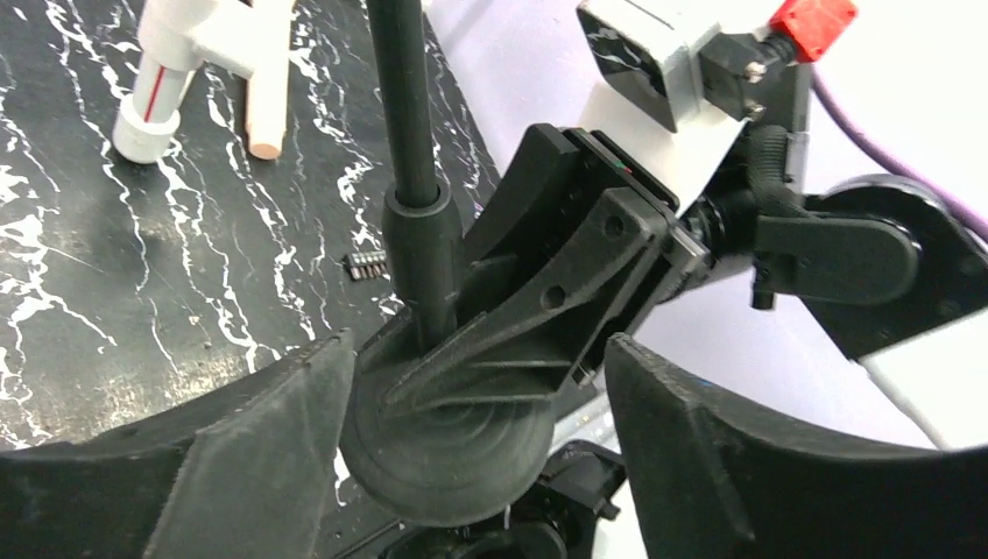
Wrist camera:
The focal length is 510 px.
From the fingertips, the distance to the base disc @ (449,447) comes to 9.6 centimeters.
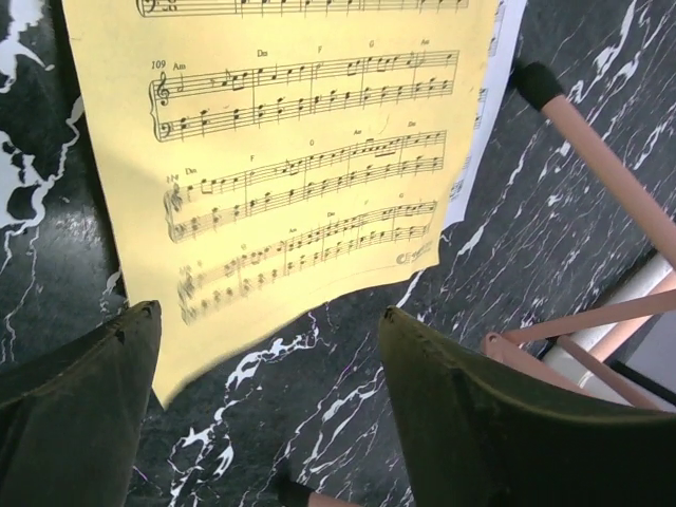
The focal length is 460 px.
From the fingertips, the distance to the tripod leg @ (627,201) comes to 22.1 centimeters.
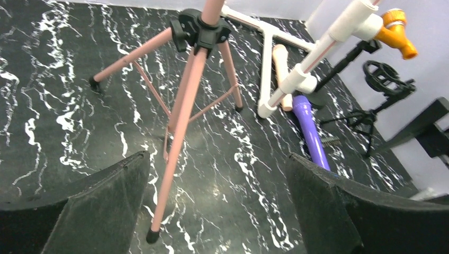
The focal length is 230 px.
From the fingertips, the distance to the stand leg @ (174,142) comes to 15.9 centimeters.
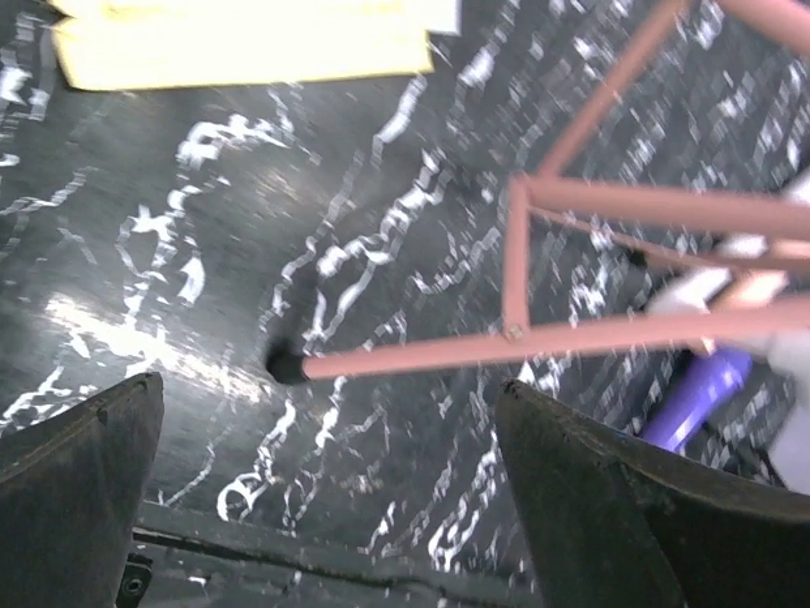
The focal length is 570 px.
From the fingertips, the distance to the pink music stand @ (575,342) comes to 15.1 centimeters.
